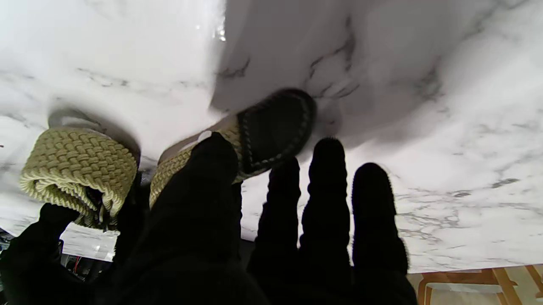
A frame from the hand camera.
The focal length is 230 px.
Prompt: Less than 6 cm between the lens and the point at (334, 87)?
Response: No

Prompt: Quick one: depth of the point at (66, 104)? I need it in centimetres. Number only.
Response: 12.7

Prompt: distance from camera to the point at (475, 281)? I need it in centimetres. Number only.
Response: 44.7

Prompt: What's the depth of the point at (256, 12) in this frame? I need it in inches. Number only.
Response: 3.1

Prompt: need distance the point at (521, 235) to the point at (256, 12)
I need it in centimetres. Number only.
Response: 31.7

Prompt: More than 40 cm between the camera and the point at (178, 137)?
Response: No

